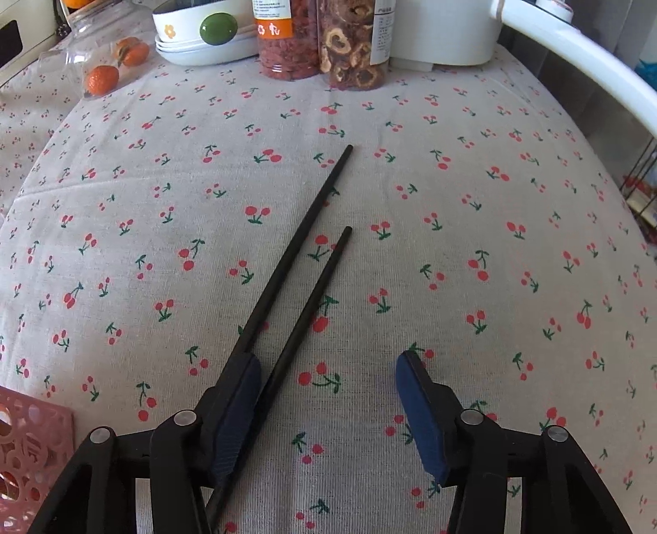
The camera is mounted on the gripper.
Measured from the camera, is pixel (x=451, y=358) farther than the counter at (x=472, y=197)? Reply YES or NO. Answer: NO.
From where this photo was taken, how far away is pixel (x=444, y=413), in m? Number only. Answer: 0.076
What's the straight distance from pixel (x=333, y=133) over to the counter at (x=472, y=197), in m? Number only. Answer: 0.099
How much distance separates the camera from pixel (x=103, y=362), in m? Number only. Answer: 0.117
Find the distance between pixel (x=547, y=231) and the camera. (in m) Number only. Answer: 0.153
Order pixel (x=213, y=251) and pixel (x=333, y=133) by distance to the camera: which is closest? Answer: pixel (x=213, y=251)
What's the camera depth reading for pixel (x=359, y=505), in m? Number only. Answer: 0.093
